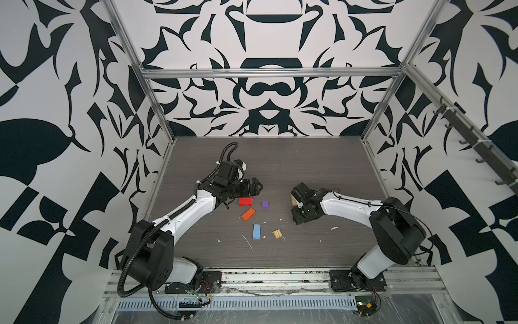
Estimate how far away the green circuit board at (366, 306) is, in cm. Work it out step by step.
True span ≈ 7.4 cm
Opposite edges: (356, 307), (377, 304)
Span in the image = √((377 - 356)² + (307 - 304)²) = 21 px
Focal length ≈ 200 px
Depth = focal length · true span / span in the image = 200 · 7.4 / 21 = 70.5 cm
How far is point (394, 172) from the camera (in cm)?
101.9
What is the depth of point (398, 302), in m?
0.71
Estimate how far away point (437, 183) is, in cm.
79.1
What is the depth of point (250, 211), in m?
0.93
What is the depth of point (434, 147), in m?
0.79
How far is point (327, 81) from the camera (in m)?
1.01
